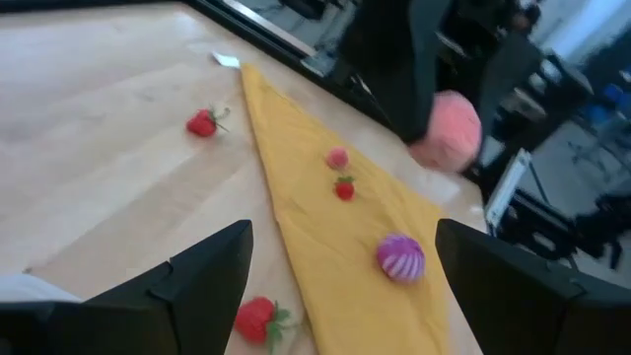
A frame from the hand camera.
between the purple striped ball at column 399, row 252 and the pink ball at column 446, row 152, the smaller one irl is the pink ball.
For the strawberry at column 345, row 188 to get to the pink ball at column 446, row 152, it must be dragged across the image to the right.
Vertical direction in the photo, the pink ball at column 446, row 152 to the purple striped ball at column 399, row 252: down.
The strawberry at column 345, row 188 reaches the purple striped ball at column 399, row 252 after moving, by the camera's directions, 0.052 m right, 0.067 m down and 0.075 m back.
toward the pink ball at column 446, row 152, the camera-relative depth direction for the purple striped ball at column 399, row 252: closer
